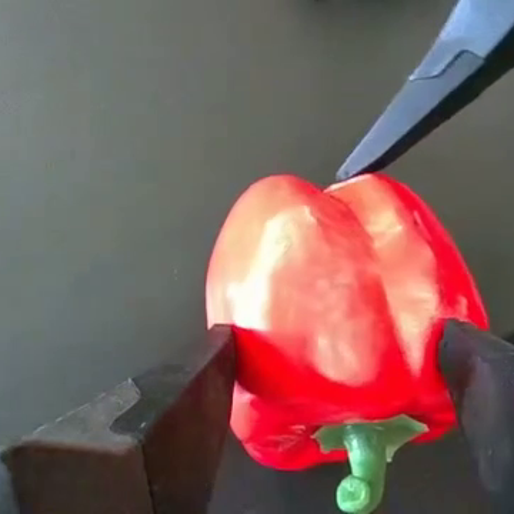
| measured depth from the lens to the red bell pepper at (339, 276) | 10 centimeters. |
